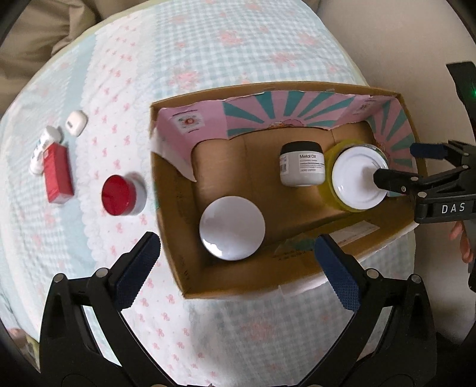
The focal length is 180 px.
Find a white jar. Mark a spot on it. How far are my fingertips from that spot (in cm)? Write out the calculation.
Where the fingertips would meet: at (235, 233), depth ~ 13.1 cm
White jar: at (301, 159), depth ~ 18.1 cm
Ahead = object depth - fingertip depth = 18.1 - 13.1 = 5.0 cm
Right of the fingertips ~ 6.8 cm
Down from the fingertips ~ -6.3 cm
Straight-line distance = sqrt(ahead**2 + right**2 + down**2) = sqrt(5.0**2 + 6.8**2 + (-6.3)**2) = 10.5 cm
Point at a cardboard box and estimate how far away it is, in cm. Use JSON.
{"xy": [242, 165], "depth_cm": 24.8}
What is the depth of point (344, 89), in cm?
15.9
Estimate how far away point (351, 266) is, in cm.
6.9
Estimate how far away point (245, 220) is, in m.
0.184
